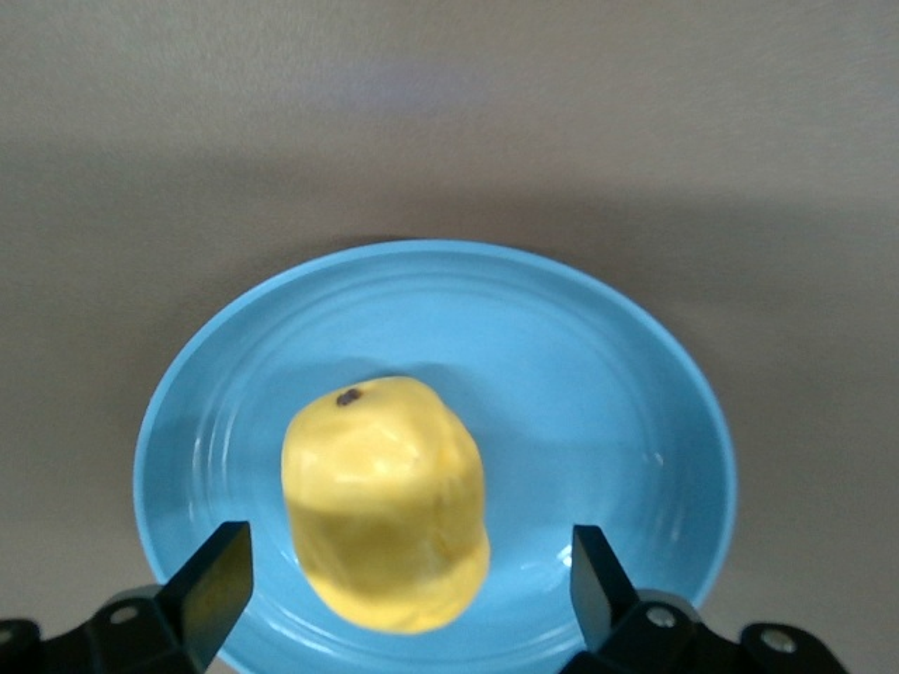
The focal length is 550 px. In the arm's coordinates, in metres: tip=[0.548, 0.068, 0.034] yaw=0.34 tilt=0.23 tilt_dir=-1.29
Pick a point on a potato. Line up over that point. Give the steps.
Potato: pixel (382, 500)
Where the gripper would land: (417, 537)
Error right in the image ~ -0.009 m
Error up in the image ~ 0.020 m
Image right, in the arm's axes = (cos(yaw), sin(yaw)) = (cos(0.34), sin(0.34)) = (0.943, 0.333)
Image up, in the arm's axes = (-sin(yaw), cos(yaw)) = (-0.333, 0.943)
Move = error right * image right + error up * image up = -0.009 * (0.943, 0.333) + 0.020 * (-0.333, 0.943) = (-0.015, 0.016) m
Goal = tip + move = (0.548, 0.068) + (-0.015, 0.016) = (0.533, 0.084) m
Distance to move = sqrt((-0.015)**2 + 0.016**2) = 0.022 m
Lined up already (within 0.02 m)? 0.022 >= 0.02, so no
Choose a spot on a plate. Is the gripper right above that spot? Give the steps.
Plate: pixel (590, 409)
Where the gripper would land: (417, 537)
Error right in the image ~ 0.057 m
Error up in the image ~ 0.027 m
Image right, in the arm's axes = (cos(yaw), sin(yaw)) = (cos(0.34), sin(0.34)) = (0.943, 0.333)
Image up, in the arm's axes = (-sin(yaw), cos(yaw)) = (-0.333, 0.943)
Move = error right * image right + error up * image up = 0.057 * (0.943, 0.333) + 0.027 * (-0.333, 0.943) = (0.045, 0.044) m
Goal = tip + move = (0.548, 0.068) + (0.045, 0.044) = (0.593, 0.112) m
Distance to move = sqrt(0.045**2 + 0.044**2) = 0.063 m
Lined up (within 0.02 m)? 0.063 >= 0.02, so no
